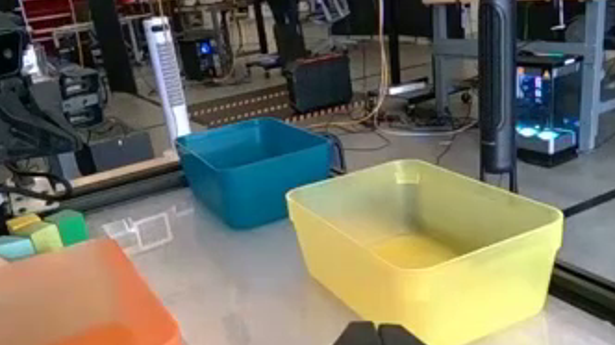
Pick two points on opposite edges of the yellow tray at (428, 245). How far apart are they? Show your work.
Actual span ≈ 19.5 cm
Opposite edges: (290, 206), (545, 296)
Span in the image = √((545 − 290)² + (296 − 206)²) = 270 px
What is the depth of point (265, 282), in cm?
49.1
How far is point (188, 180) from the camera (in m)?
0.71
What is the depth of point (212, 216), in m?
0.65
